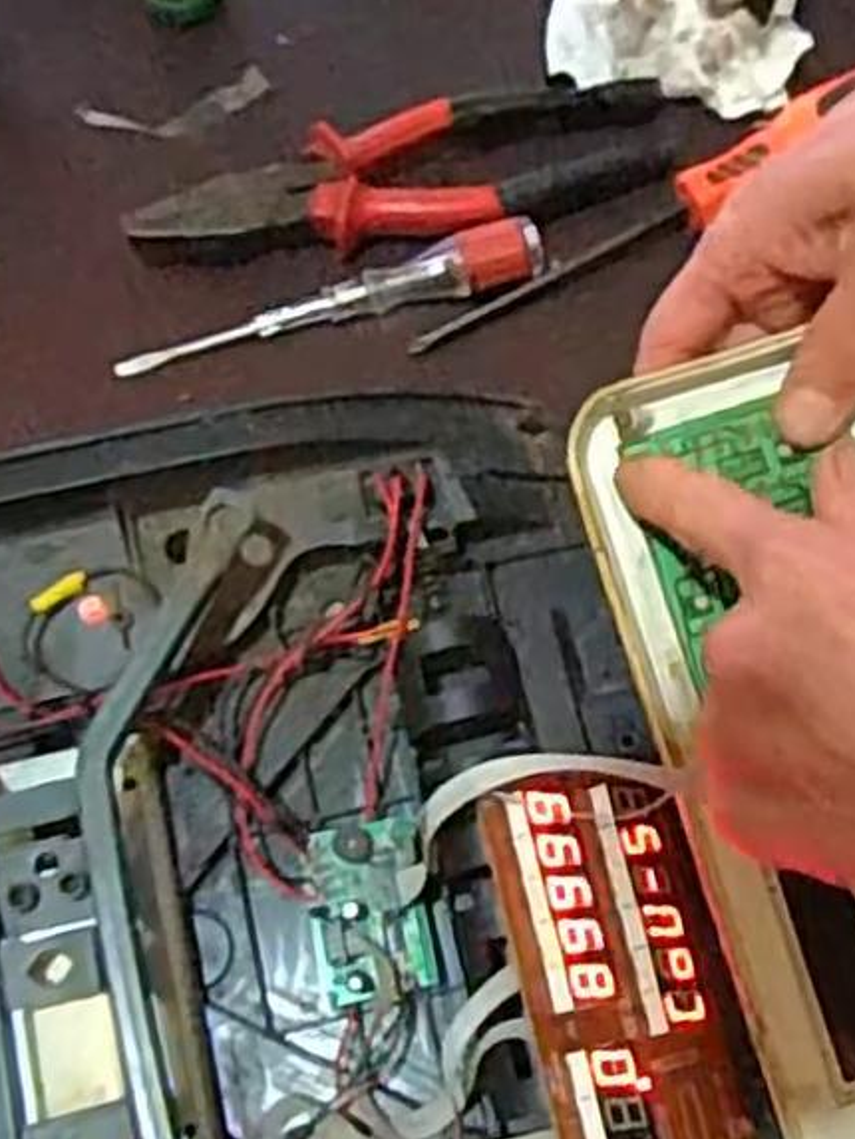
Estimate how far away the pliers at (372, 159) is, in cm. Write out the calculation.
Edges: (143, 206), (695, 104)
Actual size parallel to the image plane ≈ 21.8 cm
Apparent size = √((695 - 143)² + (206 - 104)²) = 561 px
Focal length ≈ 1340 px
Depth = focal length · actual size / apparent size = 1340 · 21.8 / 561 = 52.1 cm
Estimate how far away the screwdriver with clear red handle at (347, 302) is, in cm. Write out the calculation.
Edges: (111, 370), (543, 245)
Actual size parallel to the image plane ≈ 17.0 cm
Apparent size = √((543 - 111)² + (370 - 245)²) = 450 px
Depth = focal length · actual size / apparent size = 1340 · 17.0 / 450 = 50.6 cm
